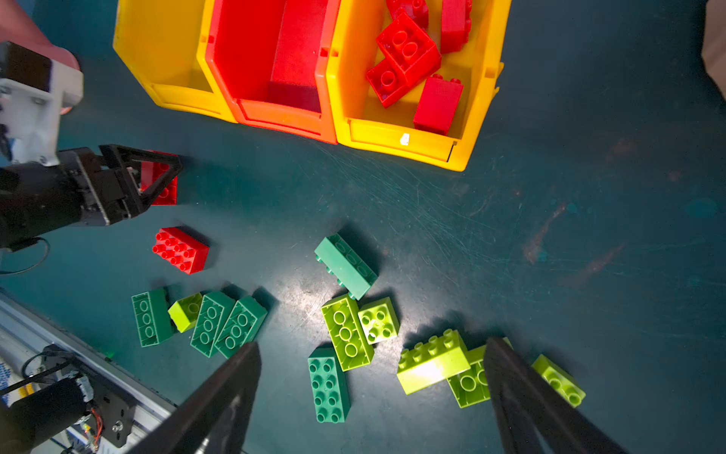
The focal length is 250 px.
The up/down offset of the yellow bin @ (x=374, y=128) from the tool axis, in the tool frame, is 5.5 centimeters up.
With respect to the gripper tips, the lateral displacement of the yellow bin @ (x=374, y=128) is 0.5 centimeters right.
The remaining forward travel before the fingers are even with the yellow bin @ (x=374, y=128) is 16.9 centimeters.
